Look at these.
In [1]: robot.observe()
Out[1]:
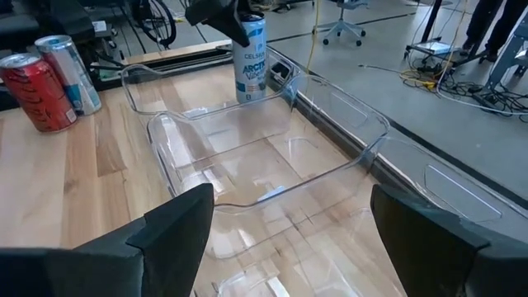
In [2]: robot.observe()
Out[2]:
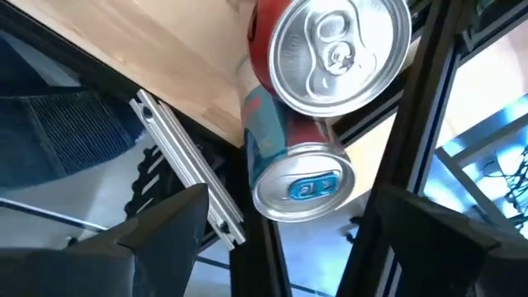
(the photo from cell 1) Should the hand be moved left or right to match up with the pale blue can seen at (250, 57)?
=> left
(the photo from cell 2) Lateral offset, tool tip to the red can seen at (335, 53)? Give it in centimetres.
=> 1.4 cm right
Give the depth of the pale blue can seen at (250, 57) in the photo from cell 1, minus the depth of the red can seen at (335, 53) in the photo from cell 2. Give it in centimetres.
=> 35.4 cm
